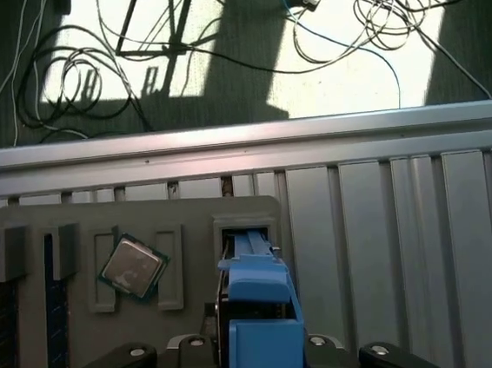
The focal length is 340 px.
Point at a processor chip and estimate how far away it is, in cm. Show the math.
Position in the image: (134, 267)
Edges: (111, 255), (157, 281)
Span in pixels = sqrt((157 - 111)**2 + (281 - 255)**2) = 53 px
Real span ~ 3.5 cm
Distance from the camera = focal length * real span / span in pixels = 340 * 3.5 / 53 = 22.5 cm
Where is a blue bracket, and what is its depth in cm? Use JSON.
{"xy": [265, 347], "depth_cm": 9.5}
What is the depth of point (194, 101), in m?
1.097
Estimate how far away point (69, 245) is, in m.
0.232
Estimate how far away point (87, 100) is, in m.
1.093
